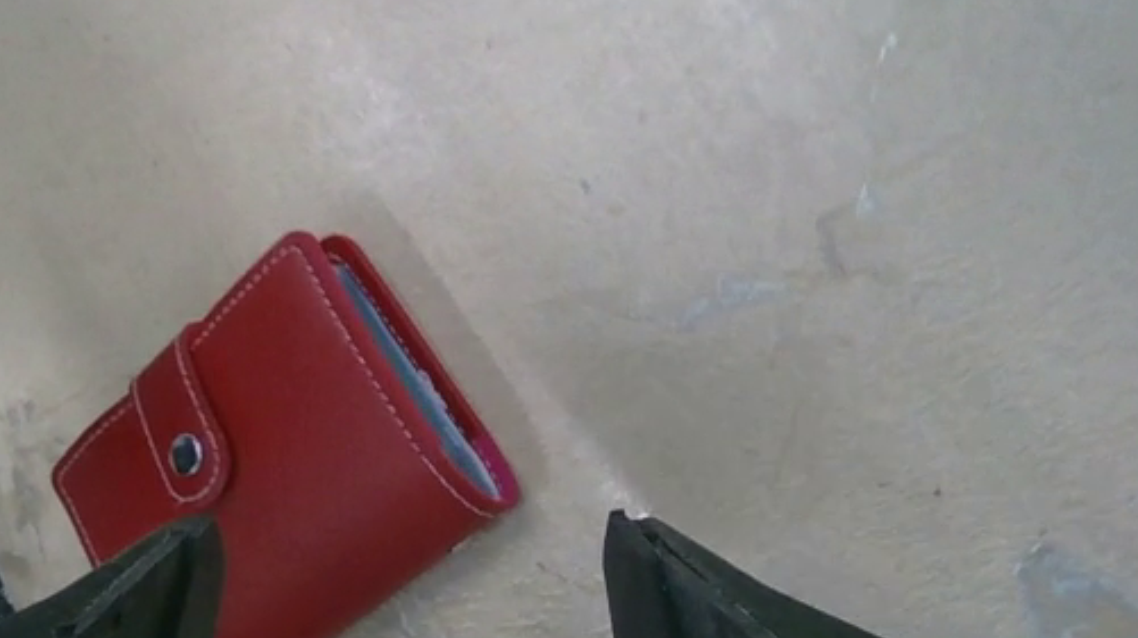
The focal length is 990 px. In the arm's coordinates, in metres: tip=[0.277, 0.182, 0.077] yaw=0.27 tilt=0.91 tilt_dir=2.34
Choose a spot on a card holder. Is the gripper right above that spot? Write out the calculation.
Card holder: at (291, 427)
Spot straight below the gripper: (578, 437)
Error right in the picture ≈ -0.056 m
Error up in the picture ≈ 0.000 m
Picture right, in the arm's axes = (cos(yaw), sin(yaw)) = (cos(0.27), sin(0.27)) = (0.964, 0.267)
Picture up, in the arm's axes = (-sin(yaw), cos(yaw)) = (-0.267, 0.964)
Move = error right * picture right + error up * picture up = -0.056 * (0.964, 0.267) + 0.000 * (-0.267, 0.964) = (-0.054, -0.015) m
Target = tip + move = (0.277, 0.182) + (-0.054, -0.015) = (0.223, 0.167) m
Length of the move = sqrt((-0.054)^2 + (-0.015)^2) = 0.056 m
Lined up (within 0.02 m)? 0.056 >= 0.02, so no
